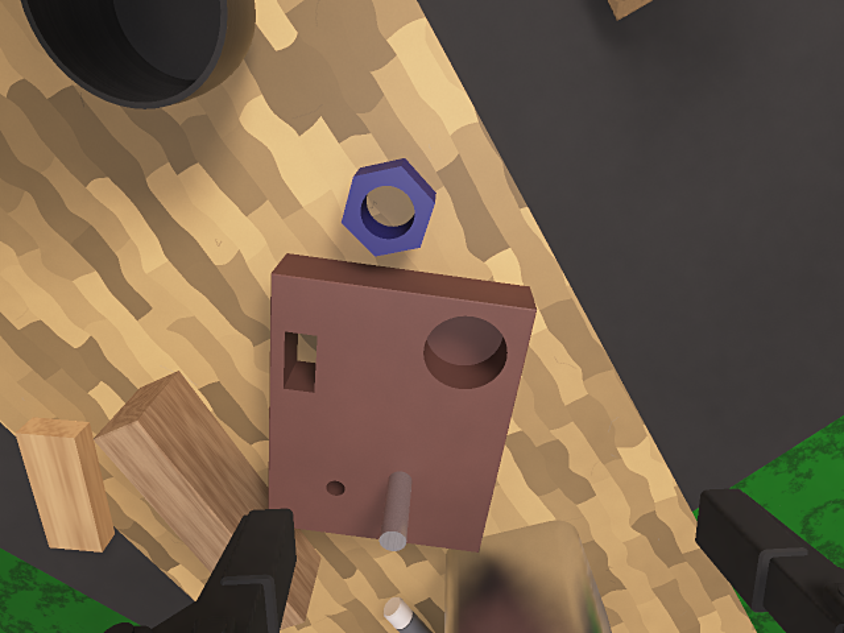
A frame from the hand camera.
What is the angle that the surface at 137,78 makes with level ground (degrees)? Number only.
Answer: 82
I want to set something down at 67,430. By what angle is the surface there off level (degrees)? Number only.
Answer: 89
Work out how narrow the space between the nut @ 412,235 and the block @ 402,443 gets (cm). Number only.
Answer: 1.0
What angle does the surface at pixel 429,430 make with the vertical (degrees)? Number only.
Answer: 90
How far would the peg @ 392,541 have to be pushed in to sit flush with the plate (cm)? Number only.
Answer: 3.6
